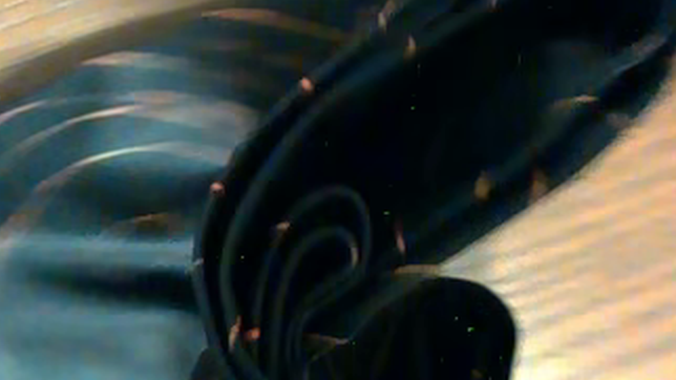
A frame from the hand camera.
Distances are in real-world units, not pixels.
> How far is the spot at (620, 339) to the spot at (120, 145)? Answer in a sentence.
The Euclidean distance from the spot at (620, 339) to the spot at (120, 145) measures 130 millimeters.
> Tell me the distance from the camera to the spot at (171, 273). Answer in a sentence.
The estimated depth of the spot at (171, 273) from the camera is 161 millimeters.
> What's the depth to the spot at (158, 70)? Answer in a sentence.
The spot at (158, 70) sits 152 millimeters from the camera.
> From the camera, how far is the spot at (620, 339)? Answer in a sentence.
The distance between the lens and the spot at (620, 339) is 177 millimeters.
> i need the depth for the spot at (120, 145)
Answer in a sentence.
From the lens, the spot at (120, 145) is about 155 millimeters away.
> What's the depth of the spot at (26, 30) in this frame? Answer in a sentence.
The z-distance from the camera to the spot at (26, 30) is 149 millimeters.
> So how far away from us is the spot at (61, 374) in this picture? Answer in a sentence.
The depth of the spot at (61, 374) is 169 millimeters.
